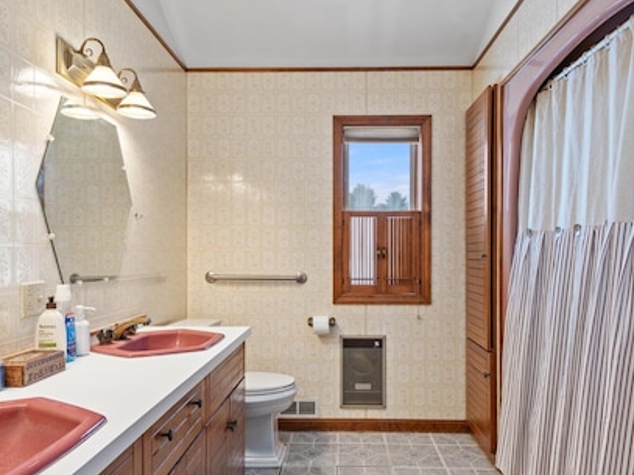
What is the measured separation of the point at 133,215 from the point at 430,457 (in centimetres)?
211

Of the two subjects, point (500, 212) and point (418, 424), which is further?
point (418, 424)

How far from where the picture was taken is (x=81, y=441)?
0.84 metres

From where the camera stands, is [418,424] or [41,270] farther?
[418,424]

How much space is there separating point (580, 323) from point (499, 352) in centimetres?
84

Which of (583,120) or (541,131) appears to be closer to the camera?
(583,120)

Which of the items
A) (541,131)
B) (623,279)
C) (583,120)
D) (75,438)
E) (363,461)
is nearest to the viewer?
(75,438)

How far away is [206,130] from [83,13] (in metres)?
1.24

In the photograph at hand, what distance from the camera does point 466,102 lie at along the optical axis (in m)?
2.92

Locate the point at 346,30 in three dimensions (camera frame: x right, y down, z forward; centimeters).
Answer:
(19, -129, 276)

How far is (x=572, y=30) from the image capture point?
5.34 feet

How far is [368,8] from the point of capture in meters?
2.63

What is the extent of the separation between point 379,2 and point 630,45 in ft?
5.16

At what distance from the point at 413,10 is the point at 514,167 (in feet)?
3.82

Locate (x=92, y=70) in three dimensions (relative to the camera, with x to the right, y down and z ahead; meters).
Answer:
(-0.86, -0.64, 1.73)

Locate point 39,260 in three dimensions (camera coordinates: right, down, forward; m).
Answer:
(-0.93, 0.08, 1.51)

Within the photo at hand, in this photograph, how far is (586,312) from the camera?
1.52 metres

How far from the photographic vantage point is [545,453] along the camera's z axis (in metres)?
1.71

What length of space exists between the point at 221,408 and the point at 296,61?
7.31 ft

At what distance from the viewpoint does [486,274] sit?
2.41 meters

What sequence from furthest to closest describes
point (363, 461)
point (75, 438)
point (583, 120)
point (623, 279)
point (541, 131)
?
point (363, 461), point (541, 131), point (583, 120), point (623, 279), point (75, 438)

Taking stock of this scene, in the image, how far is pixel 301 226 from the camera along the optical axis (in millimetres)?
2955

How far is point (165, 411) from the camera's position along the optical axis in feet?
3.80
